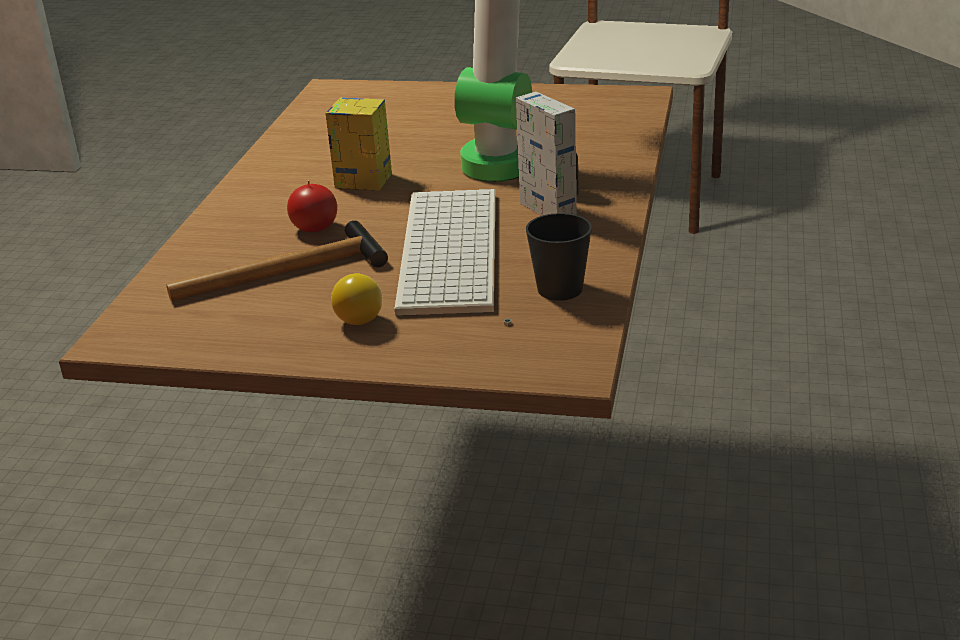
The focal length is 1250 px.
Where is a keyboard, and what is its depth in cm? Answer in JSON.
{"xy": [448, 254], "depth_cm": 175.2}
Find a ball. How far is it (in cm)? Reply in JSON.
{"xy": [356, 299], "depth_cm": 158.2}
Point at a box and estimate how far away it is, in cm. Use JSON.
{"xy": [546, 154], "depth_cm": 180.7}
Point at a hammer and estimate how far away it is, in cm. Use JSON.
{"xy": [284, 263], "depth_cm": 174.3}
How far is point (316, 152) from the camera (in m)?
2.131
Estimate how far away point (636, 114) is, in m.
2.202
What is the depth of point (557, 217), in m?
1.666
